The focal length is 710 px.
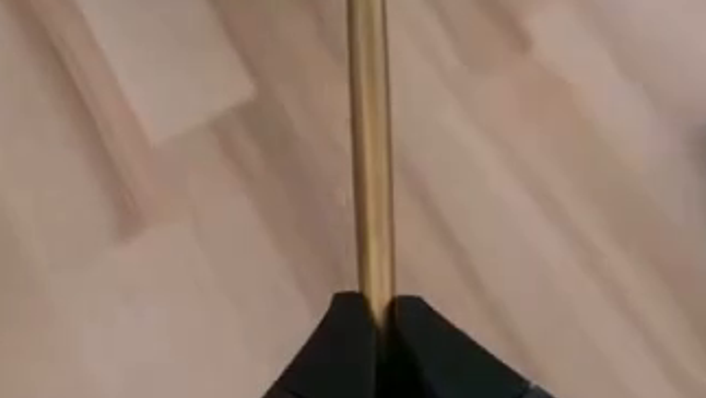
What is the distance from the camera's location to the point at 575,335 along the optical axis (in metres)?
0.226

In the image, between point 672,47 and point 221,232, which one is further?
point 672,47

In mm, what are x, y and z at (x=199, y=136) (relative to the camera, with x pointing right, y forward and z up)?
(-53, 242, 21)

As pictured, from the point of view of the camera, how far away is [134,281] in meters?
0.223

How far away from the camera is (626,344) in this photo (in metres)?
0.226

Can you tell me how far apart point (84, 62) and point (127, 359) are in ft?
0.351

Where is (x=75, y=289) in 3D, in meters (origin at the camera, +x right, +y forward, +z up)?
(-0.088, 0.221, -0.029)

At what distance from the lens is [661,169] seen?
24.8cm

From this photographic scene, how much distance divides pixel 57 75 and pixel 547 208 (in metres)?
0.176

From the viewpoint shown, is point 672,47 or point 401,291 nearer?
point 401,291

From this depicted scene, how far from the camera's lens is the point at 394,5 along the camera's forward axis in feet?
0.868

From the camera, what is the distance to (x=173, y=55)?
0.252m

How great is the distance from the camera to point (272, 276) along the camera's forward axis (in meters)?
0.226

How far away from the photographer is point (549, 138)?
0.817ft

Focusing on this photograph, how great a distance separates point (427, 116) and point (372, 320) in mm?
161

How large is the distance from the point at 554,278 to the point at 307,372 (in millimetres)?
169

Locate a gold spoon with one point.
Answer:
(363,64)

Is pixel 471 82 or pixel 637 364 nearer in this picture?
pixel 637 364
